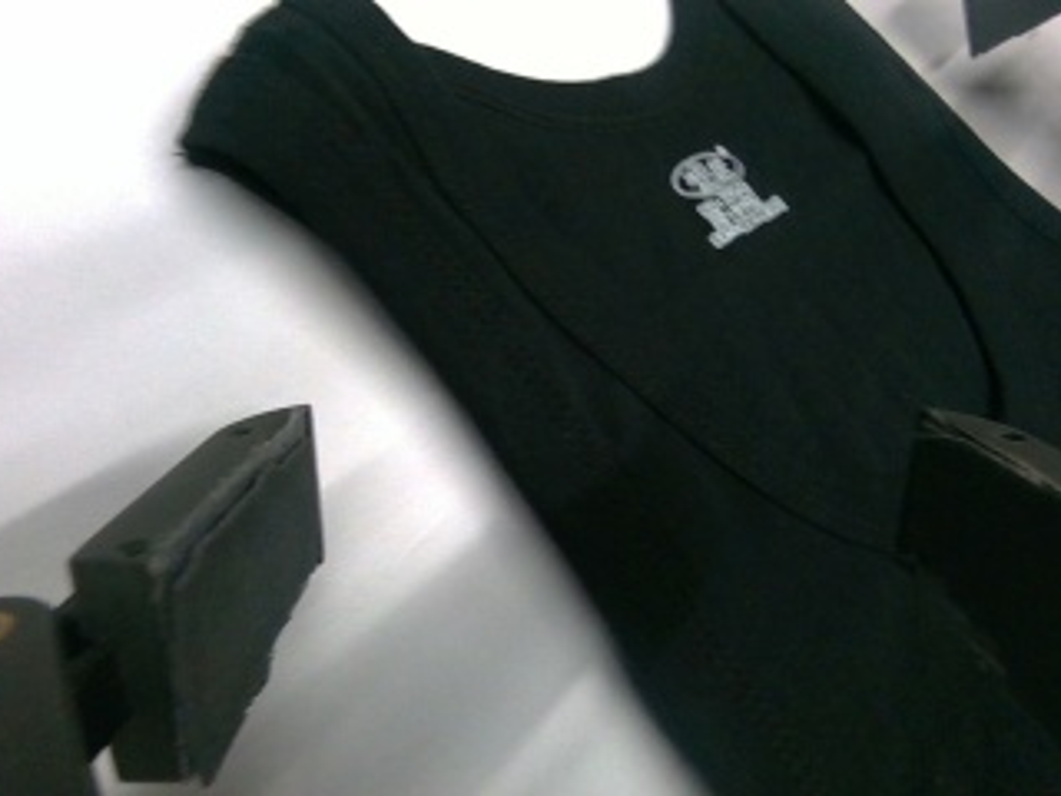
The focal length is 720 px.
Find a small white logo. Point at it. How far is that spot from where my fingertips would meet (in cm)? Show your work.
Where the fingertips would meet: pixel (608, 446), depth ≈ 11.4 cm
Small white logo: pixel (731, 197), depth ≈ 17.4 cm
Forward = object depth − fingertip depth = 17.4 − 11.4 = 6.0 cm
Right of the fingertips ≈ 3.5 cm
Down from the fingertips ≈ -5.6 cm
Distance = √(forward² + right² + down²) = √(6.0² + 3.5² + (-5.6)²) = 8.9 cm
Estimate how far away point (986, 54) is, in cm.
26.2
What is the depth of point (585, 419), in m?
0.132
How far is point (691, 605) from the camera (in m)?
0.125
